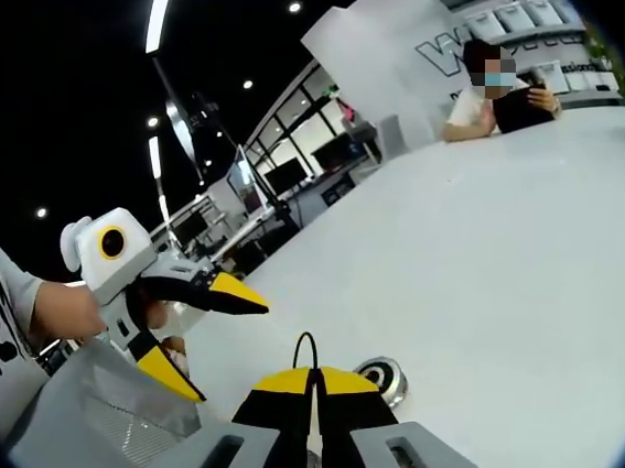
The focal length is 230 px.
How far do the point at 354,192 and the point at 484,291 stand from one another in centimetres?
72.6

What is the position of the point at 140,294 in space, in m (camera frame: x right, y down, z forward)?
(-0.165, 0.054, 0.173)

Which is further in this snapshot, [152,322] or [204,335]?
[204,335]

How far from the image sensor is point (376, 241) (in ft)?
1.250

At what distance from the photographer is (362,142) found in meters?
2.330

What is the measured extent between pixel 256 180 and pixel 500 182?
0.701 metres

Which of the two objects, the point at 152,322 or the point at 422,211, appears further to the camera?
the point at 422,211

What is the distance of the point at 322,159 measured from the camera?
320.6 cm

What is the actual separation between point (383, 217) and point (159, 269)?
1.335 feet

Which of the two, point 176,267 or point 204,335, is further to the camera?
point 204,335

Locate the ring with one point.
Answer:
[304, 350]

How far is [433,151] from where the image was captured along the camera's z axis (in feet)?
2.565

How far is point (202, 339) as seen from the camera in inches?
16.59

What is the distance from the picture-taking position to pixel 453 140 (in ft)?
2.423

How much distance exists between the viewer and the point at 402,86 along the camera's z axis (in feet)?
6.072

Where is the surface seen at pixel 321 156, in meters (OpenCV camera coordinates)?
(0.123, -1.106, 3.212)

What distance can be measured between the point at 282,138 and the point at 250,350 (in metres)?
4.211

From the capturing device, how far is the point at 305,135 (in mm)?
3723
